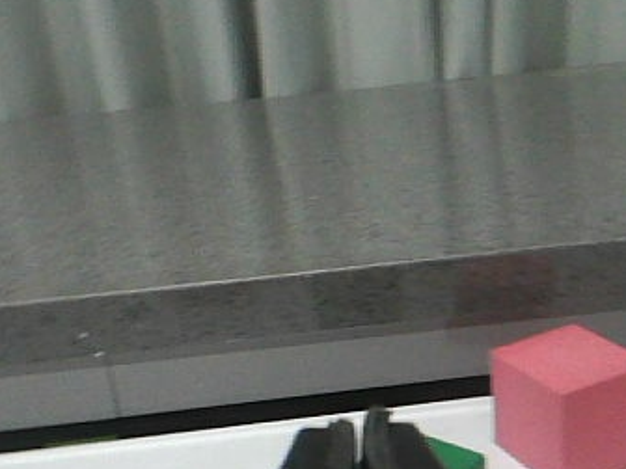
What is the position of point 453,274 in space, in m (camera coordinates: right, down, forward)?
(0.082, 0.023, 0.531)

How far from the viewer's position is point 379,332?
0.544m

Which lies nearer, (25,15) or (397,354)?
(397,354)

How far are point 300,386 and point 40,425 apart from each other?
16.1 centimetres

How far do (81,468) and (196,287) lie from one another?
12.7 cm

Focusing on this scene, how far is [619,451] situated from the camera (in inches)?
18.41

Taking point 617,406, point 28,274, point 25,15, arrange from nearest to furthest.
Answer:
point 617,406
point 28,274
point 25,15

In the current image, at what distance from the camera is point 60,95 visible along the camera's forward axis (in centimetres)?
114.7

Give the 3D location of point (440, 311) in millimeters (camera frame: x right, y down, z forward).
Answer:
(76, 46, 540)

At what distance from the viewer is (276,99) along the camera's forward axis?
112.0cm

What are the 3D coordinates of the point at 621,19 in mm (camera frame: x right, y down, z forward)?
(386, -269, 1145)

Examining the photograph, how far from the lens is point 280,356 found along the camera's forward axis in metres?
0.551

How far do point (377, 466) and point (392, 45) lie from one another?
1.046 meters

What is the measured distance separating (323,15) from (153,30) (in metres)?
0.206

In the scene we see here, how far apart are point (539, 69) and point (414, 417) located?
0.727m

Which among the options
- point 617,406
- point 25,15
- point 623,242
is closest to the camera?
point 617,406

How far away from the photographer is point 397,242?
22.14 inches

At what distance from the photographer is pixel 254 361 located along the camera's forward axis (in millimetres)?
552

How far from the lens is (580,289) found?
53.9 centimetres

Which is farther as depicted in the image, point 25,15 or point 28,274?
point 25,15

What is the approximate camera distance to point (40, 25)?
1.121m

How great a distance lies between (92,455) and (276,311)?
142mm

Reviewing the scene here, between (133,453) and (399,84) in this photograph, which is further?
(399,84)
